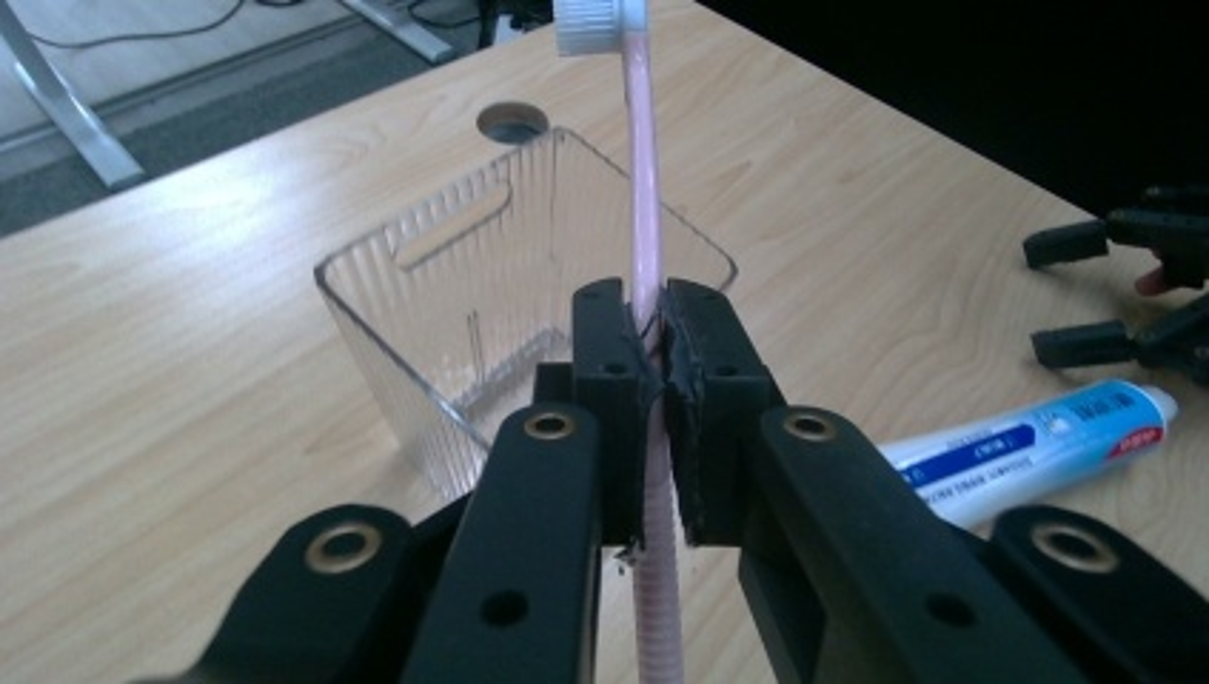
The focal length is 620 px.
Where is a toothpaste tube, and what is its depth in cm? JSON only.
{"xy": [979, 465], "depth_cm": 26.9}
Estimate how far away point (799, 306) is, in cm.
35.1
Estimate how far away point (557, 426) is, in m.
0.08
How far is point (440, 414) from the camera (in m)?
0.17
